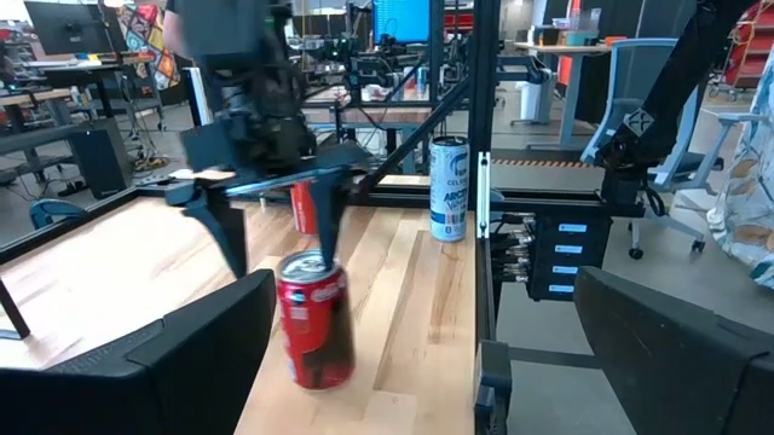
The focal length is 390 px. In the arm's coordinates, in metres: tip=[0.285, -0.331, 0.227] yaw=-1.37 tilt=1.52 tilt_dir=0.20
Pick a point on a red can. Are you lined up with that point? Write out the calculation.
Red can: pixel (312, 291)
Where the gripper would land if lowered vertically: below the picture
Error right in the picture: about -0.075 m
Error up in the picture: about 0.184 m
Picture right, in the arm's axes = (cos(yaw), sin(yaw)) = (cos(-1.37), sin(-1.37)) = (0.199, -0.980)
Picture up, in the arm's axes = (-sin(yaw), cos(yaw)) = (0.980, 0.199)
Move = error right * picture right + error up * picture up = -0.075 * (0.199, -0.980) + 0.184 * (0.980, 0.199) = (0.165, 0.110) m
Goal = tip + move = (0.285, -0.331) + (0.165, 0.110) = (0.450, -0.221) m
Distance to move = sqrt(0.165^2 + 0.110^2) = 0.198 m
Lined up (within 0.02 m)? 0.198 >= 0.02, so no
